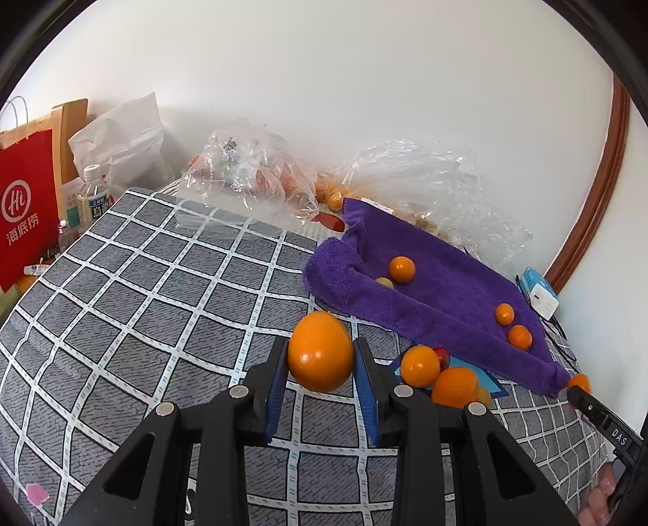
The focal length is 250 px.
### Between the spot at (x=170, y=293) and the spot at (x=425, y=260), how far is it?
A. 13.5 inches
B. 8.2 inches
A

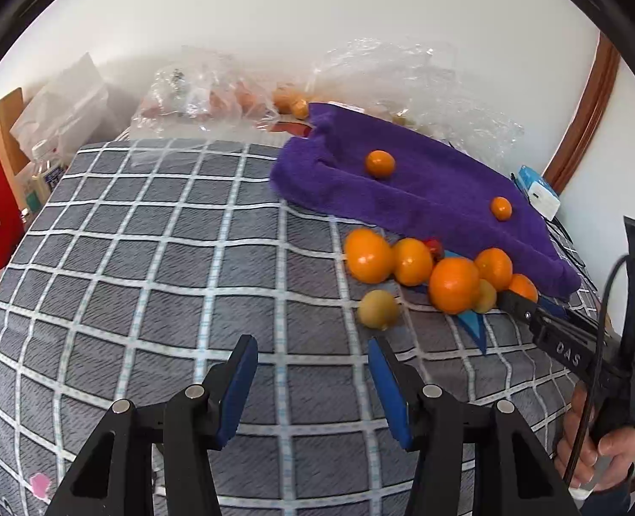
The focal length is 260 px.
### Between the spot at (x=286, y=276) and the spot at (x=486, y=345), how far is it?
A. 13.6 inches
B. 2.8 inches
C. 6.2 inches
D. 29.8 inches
C

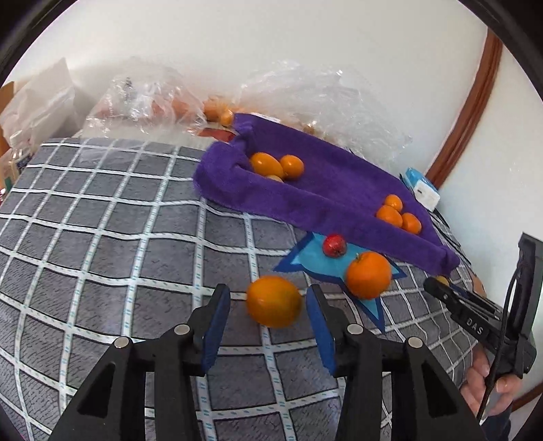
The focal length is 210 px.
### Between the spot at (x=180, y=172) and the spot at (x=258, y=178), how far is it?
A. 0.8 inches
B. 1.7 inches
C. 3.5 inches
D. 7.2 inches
C

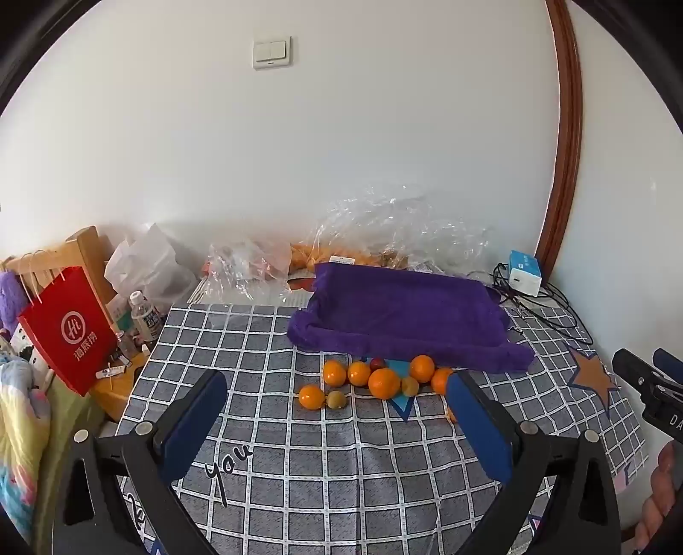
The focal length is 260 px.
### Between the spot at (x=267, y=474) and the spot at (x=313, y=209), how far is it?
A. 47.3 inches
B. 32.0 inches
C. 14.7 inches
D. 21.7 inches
D

